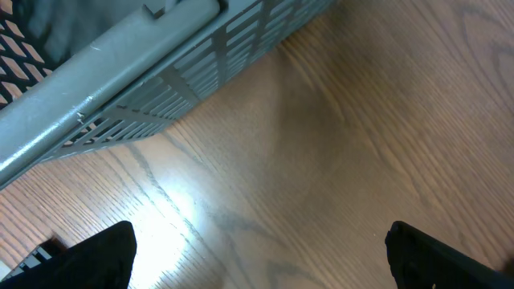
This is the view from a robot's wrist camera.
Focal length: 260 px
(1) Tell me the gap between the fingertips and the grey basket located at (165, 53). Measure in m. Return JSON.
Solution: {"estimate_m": 0.09}
